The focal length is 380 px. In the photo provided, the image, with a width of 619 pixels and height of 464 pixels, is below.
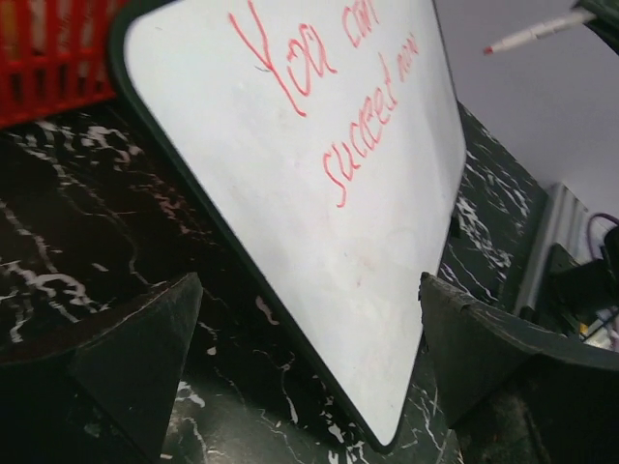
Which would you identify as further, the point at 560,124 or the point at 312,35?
the point at 560,124

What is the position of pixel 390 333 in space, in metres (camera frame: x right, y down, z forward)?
(0.058, 0.071, 0.273)

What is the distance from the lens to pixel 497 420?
0.082 meters

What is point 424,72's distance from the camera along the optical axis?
375 mm

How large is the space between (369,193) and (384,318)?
0.088 metres

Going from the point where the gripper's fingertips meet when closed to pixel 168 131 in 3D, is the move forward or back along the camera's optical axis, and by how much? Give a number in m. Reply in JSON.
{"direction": "back", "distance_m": 0.019}

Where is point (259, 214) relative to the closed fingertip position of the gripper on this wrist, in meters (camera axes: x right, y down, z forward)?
(-0.021, -0.029, 0.016)

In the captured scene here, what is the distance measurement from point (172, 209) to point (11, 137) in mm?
121

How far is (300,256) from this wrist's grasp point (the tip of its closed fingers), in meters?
0.040

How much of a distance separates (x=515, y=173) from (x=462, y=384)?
653 millimetres

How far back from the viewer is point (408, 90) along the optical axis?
33.4cm

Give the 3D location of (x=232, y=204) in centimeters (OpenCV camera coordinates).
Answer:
(-3.2, -1.3, 15.3)

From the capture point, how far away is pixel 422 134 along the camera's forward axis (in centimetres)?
36.0

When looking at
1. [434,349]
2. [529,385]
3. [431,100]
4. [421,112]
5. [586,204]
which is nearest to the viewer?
[529,385]

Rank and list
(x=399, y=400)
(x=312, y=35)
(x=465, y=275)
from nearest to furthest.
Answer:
(x=312, y=35), (x=399, y=400), (x=465, y=275)

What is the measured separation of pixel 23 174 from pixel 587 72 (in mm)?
774

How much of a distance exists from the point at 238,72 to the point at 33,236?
188 mm

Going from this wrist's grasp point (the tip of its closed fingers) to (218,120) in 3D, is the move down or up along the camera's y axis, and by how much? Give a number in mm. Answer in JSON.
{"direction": "up", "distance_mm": 65}

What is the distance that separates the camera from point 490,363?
8.6cm

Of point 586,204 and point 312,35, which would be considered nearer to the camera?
point 312,35

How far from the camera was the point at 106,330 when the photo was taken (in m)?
0.088

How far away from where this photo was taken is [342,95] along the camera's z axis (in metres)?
0.231

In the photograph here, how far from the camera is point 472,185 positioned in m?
0.557

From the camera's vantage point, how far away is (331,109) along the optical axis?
0.719ft

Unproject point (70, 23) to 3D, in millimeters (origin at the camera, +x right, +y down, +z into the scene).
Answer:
(-144, -127, 224)

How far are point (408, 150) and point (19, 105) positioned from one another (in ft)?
0.959

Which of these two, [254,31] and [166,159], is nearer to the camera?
[166,159]
